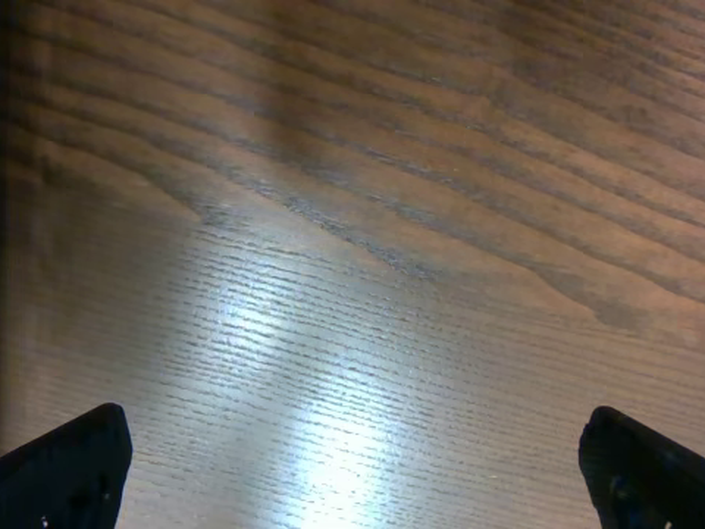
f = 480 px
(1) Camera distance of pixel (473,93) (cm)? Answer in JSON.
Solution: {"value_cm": 16.7}
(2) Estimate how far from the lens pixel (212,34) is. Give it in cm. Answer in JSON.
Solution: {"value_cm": 16.2}
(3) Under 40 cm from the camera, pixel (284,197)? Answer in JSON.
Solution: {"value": true}
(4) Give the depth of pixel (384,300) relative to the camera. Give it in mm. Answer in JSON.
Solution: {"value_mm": 190}
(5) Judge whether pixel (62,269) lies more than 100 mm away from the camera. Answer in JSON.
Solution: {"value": true}
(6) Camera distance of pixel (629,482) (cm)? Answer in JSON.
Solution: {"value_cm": 8.0}
